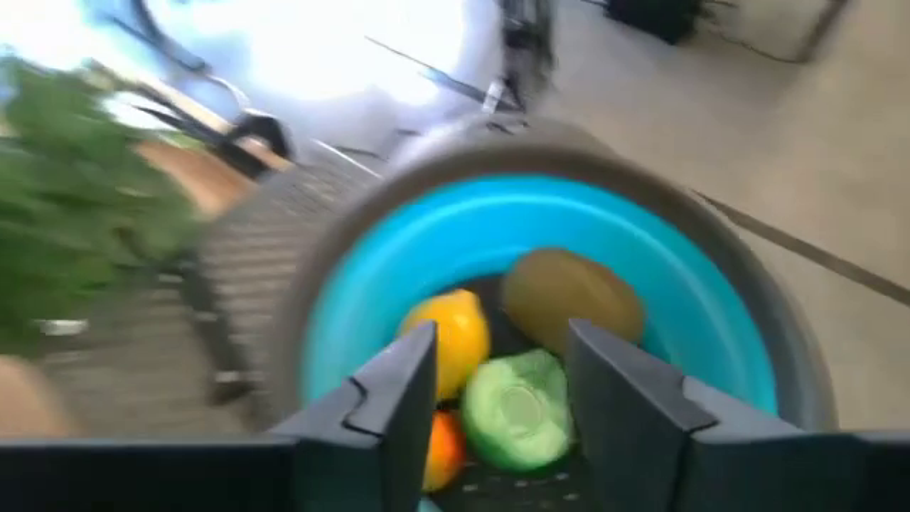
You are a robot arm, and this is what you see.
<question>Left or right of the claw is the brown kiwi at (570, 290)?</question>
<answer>Right.</answer>
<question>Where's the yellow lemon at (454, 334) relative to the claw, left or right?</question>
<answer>Left.</answer>
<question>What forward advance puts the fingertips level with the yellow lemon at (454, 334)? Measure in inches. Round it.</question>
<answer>3 in.</answer>
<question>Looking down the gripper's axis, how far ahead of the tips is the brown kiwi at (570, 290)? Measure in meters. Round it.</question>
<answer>0.10 m.</answer>
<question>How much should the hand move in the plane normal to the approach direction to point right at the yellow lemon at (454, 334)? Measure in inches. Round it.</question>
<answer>1 in left / 2 in down.</answer>
